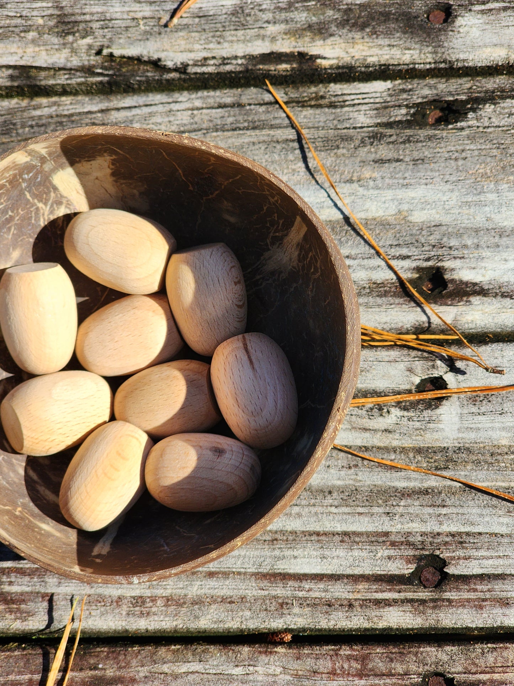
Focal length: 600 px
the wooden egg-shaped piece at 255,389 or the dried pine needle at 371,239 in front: The wooden egg-shaped piece
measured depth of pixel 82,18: 0.22 metres
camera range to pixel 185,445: 0.19 metres
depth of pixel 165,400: 0.20 metres
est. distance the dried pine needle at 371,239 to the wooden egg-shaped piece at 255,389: 0.08 metres
